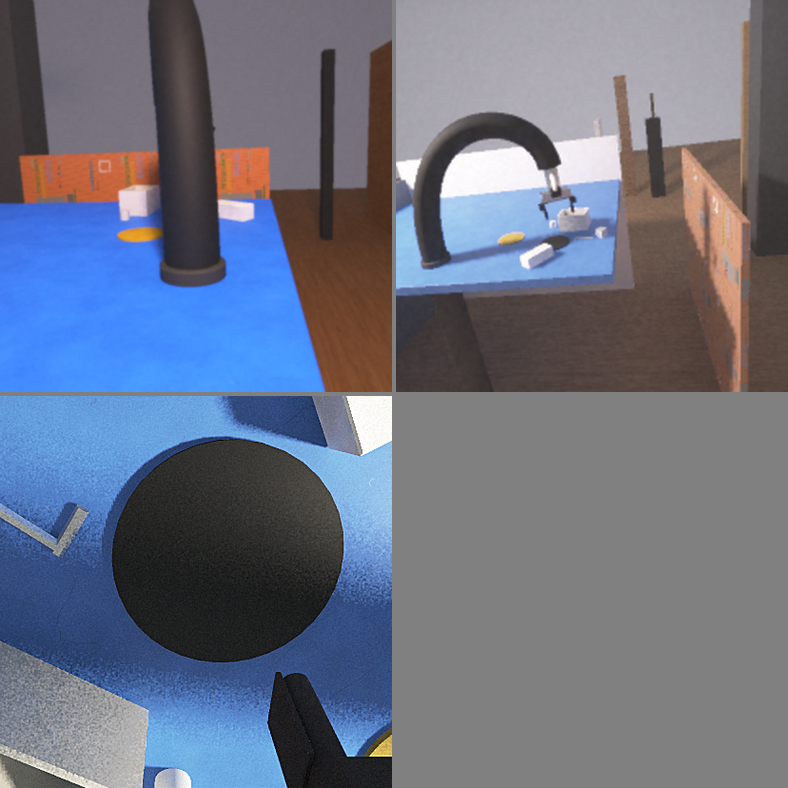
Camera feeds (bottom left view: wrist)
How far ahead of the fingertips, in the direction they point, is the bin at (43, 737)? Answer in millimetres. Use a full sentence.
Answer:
The bin at (43, 737) lies ahead of the gripper tips, along the gripper axis, by 39 mm.
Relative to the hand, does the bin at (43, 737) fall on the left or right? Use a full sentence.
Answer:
To bring the tool in line with the bin at (43, 737), nudge it left.
